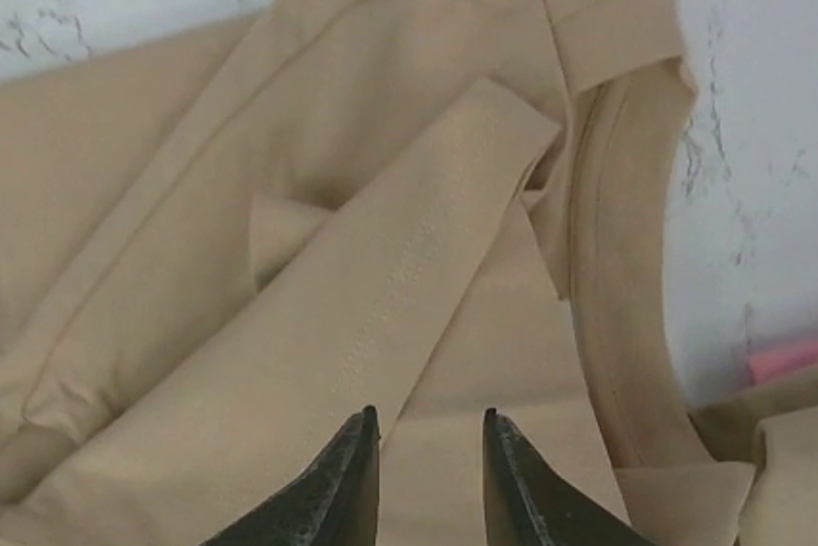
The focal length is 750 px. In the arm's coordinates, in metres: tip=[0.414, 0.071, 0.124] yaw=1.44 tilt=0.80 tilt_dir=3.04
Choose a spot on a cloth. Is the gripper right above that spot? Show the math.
Cloth: at (125, 276)
Spot straight below the gripper: (442, 369)
Error right in the image ≈ -0.103 m
Error up in the image ≈ 0.032 m
Image right, in the arm's axes = (cos(yaw), sin(yaw)) = (cos(1.44), sin(1.44)) = (0.130, 0.991)
Image up, in the arm's axes = (-sin(yaw), cos(yaw)) = (-0.991, 0.130)
Move = error right * image right + error up * image up = -0.103 * (0.130, 0.991) + 0.032 * (-0.991, 0.130) = (-0.045, -0.098) m
Target = tip + move = (0.414, 0.071) + (-0.045, -0.098) = (0.369, -0.027) m
Distance to move = sqrt((-0.045)^2 + (-0.098)^2) = 0.108 m
Lined up (within 0.02 m)? 0.108 >= 0.02, so no
